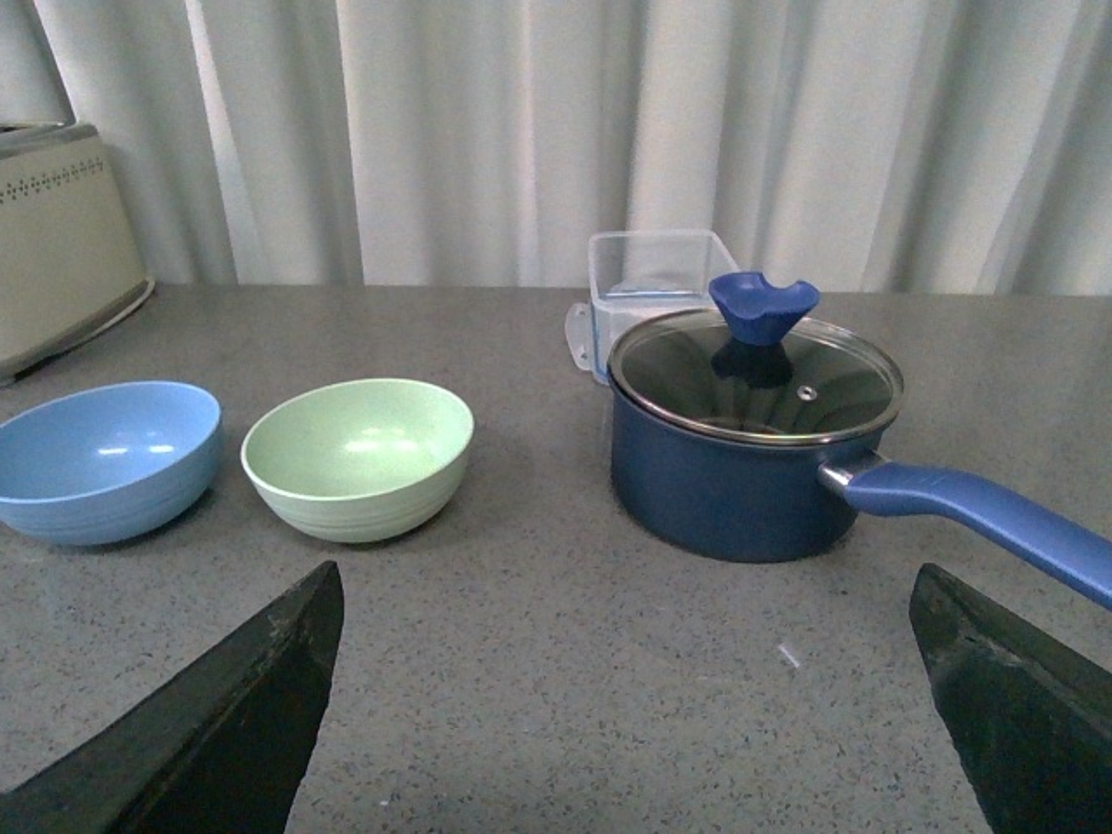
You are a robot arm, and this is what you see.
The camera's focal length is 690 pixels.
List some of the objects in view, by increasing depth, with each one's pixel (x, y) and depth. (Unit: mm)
dark blue pot: [713, 497]; 371 mm
light blue bowl: [115, 463]; 456 mm
light green bowl: [364, 459]; 465 mm
beige toaster: [72, 268]; 644 mm
clear plastic container: [636, 277]; 752 mm

